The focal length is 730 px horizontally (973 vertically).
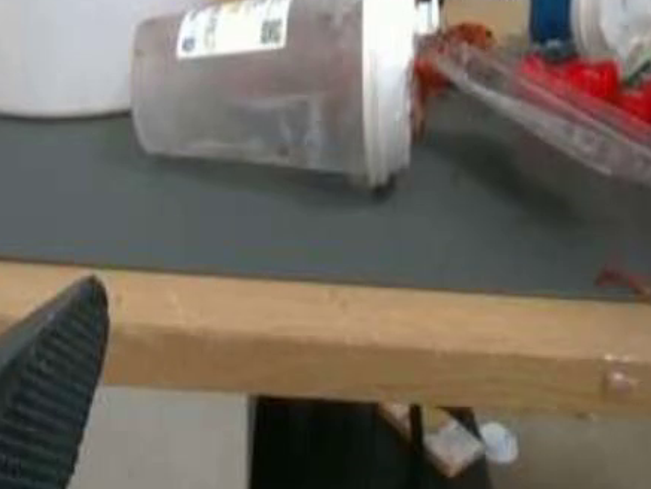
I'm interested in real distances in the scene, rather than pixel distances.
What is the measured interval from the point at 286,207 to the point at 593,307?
14.6cm

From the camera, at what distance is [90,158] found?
15.38 inches

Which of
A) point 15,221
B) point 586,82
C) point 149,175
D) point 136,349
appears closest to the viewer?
point 136,349

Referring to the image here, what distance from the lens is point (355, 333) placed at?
11.03 inches

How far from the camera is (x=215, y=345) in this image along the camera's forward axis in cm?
27.7

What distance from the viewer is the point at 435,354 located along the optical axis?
0.28 meters

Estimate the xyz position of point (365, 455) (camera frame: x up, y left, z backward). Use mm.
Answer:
(-278, -73, -1283)

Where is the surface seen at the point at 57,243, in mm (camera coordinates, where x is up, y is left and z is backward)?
(0, 115, -316)

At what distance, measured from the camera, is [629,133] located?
38.7cm

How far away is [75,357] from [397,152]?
266 millimetres

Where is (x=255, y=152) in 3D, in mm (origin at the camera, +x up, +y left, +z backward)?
(35, 35, -373)

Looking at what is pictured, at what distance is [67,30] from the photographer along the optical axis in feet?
1.33

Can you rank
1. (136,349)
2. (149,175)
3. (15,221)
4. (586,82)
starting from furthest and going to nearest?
(586,82) → (149,175) → (15,221) → (136,349)

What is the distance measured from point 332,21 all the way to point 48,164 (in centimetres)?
15.9

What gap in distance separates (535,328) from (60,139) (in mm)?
268

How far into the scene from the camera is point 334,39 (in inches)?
13.50

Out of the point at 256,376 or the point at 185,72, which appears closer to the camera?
the point at 256,376

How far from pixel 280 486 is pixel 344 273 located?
3.120 feet

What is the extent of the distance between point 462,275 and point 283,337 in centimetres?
8.9

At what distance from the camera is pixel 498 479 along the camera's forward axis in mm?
1379

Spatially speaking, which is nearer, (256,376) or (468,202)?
(256,376)

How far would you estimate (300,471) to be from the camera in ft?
4.07
